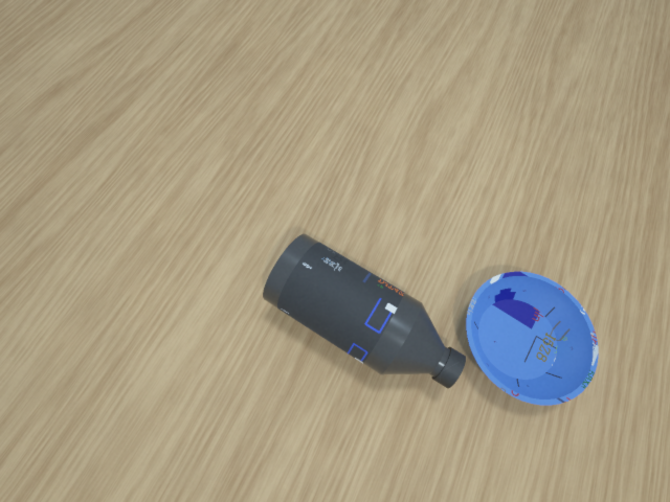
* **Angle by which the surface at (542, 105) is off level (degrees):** 0 deg
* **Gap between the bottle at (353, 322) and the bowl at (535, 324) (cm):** 1.0 cm
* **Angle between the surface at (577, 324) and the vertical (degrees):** 31 deg
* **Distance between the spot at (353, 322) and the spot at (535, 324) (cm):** 18.6 cm
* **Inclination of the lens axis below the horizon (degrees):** 68 deg
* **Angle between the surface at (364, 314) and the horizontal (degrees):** 12 deg
